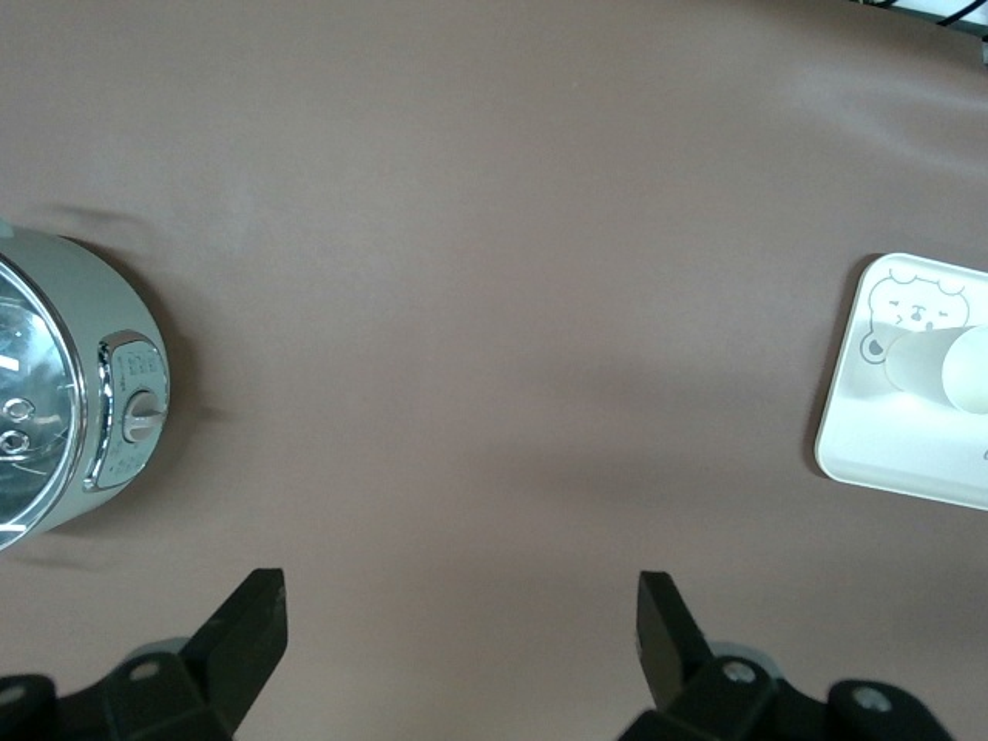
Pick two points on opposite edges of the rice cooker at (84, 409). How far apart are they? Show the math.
Real size ≈ 20.7 cm
Endpoints: (84, 249), (84, 511)
Size in pixels = 511 - 249 = 262 px
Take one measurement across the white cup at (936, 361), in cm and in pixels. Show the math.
Real size ≈ 6.1 cm
Endpoints: (936, 331), (936, 400)
Size in pixels = 400 - 331 = 69 px
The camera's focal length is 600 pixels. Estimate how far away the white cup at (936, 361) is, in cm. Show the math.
Depth = focal length × real size / size in pixels = 600 × 6.1 / 69 = 53.0 cm
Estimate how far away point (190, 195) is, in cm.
51.8
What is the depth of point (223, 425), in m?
0.542
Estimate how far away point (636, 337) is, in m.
0.556
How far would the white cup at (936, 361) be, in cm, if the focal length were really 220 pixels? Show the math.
Depth = focal length × real size / size in pixels = 220 × 6.1 / 69 = 19.4 cm
